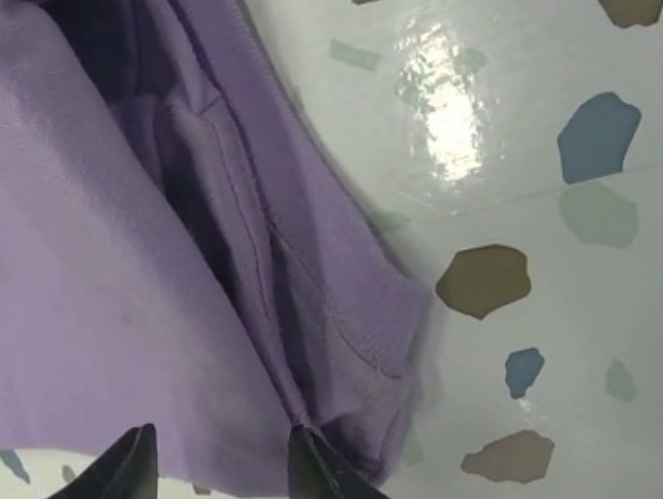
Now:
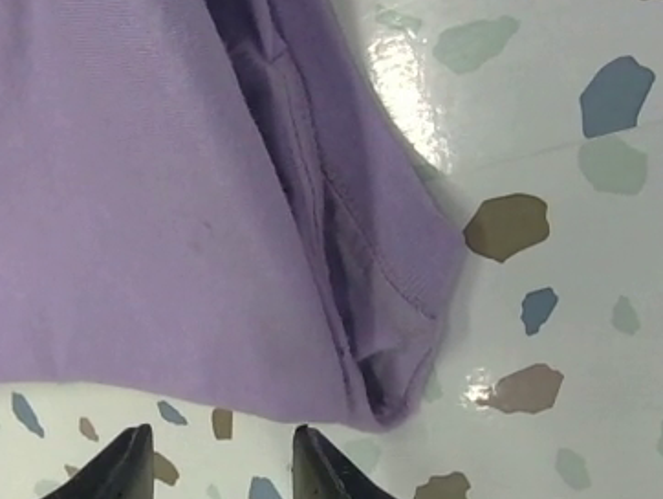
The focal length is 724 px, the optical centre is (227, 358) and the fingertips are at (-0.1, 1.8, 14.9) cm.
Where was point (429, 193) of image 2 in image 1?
[383, 244]
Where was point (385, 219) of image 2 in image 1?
[336, 272]
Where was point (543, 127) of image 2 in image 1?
[517, 171]
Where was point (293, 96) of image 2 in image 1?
[227, 146]
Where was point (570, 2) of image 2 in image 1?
[541, 33]
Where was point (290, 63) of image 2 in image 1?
[224, 111]
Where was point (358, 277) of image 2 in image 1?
[316, 334]
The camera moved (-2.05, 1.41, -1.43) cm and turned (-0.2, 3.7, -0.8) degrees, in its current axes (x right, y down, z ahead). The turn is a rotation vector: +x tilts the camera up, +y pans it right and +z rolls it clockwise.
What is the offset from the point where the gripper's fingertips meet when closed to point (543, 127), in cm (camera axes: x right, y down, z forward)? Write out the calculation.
Same point in image 1: (517, 171)
Lens distortion: small
Corrected for the turn = (517, 171) rotated by (0.2, -3.7, 0.8) degrees = (467, 176)
Parallax in x = 467 - 543 = -76 px
Pixels from centre = 467 - 227 = 240 px
Depth = (focal length · move right - pixels from centre · move ahead) / parallax = (724 · (-2.05) - 240 · (-1.43)) / (-76) = (-1484.2 - (-343.2)) / (-76) = -1141 / (-76) = 15.0 cm
Right of the camera = (x - centre x) · depth / focal length = (543 - 227) · 15.0 / 724 = 6.5 cm
Down from the camera = (y - centre y) · depth / focal length = (127 - 358) · 15.0 / 724 = -4.8 cm
Offset = (right, down, depth) - fingertips = (6.5, -4.8, 15.0) - (-0.1, 1.8, 14.9) = (6.6, -6.6, 0.1) cm
Is that point where the fingertips would close? no
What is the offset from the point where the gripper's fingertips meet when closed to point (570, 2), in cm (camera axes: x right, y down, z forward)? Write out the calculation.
Same point in image 1: (541, 33)
Lens distortion: small
Corrected for the turn = (541, 33) rotated by (0.2, -3.7, 0.8) degrees = (492, 42)
Parallax in x = 492 - 570 = -78 px
Pixels from centre = 492 - 227 = 265 px
Depth = (focal length · move right - pixels from centre · move ahead) / parallax = (724 · (-2.05) - 265 · (-1.43)) / (-78) = (-1484.2 - (-378.95)) / (-78) = -1105.25 / (-78) = 14.2 cm
Right of the camera = (x - centre x) · depth / focal length = (570 - 227) · 14.2 / 724 = 6.7 cm
Down from the camera = (y - centre y) · depth / focal length = (2 - 358) · 14.2 / 724 = -7.0 cm
Offset = (right, down, depth) - fingertips = (6.7, -7.0, 14.2) - (-0.1, 1.8, 14.9) = (6.8, -8.8, -0.7) cm
Is that point where the fingertips would close? no
